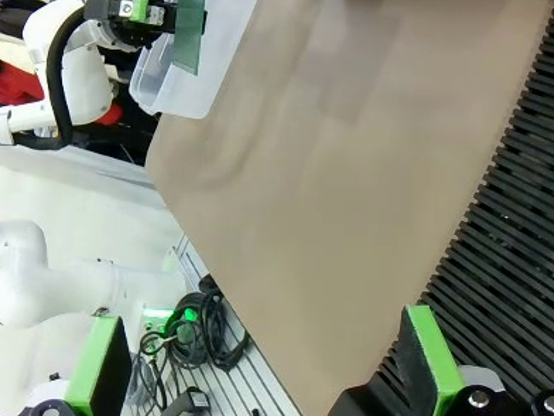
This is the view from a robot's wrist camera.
Q: how far is it the surface at column 181, row 218 to the surface at column 112, row 67
Use mm. Roughly is fine. Format: JSON
A: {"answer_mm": 1331}
Q: Depth of the surface at column 257, row 200 from the viewer? Use mm. Roughly is fine. Format: JSON
A: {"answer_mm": 665}
Q: the depth at the surface at column 112, row 67? Use mm. Roughly is fine. Format: JSON
A: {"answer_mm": 1925}
Q: Tell me whether the surface at column 370, row 53 is closer to the camera than the surface at column 281, row 109. Format: JSON
A: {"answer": true}
Q: depth check: the surface at column 181, row 218 vs the surface at column 266, row 215, which is farther
Format: JSON
A: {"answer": "surface at column 181, row 218"}
Q: Where along the depth axis is the surface at column 4, row 9, counting from the camera? Use mm. Roughly is fine. Format: JSON
A: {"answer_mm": 1631}
Q: distance the surface at column 266, row 215 and the surface at column 4, row 9
Use mm. Roughly is fine. Format: JSON
A: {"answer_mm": 1601}
Q: Measure the straight-line distance from the surface at column 370, row 53 to the surface at column 281, row 109. Use mm. Roughly is fine. Format: JSON
A: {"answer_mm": 165}
